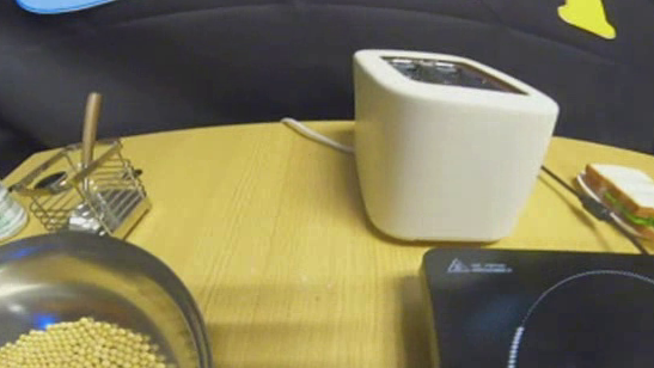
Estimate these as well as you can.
- The cream boxy toaster at pixel (x=448, y=145) — depth, in millimeters? No need to be exact. Format: JSON
- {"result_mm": 220}
- From the camera's point of view, which is nearer: the surface at (x=434, y=169) or the surface at (x=93, y=77)? Format: JSON
- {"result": "surface at (x=434, y=169)"}
- Report the depth value at the surface at (x=419, y=344). (in millimeters) No need to be exact. Format: JSON
- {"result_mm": 200}
- Ranking the surface at (x=207, y=32) and the surface at (x=342, y=181) by distance from the camera, which comes out farther? Format: JSON
- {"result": "surface at (x=207, y=32)"}
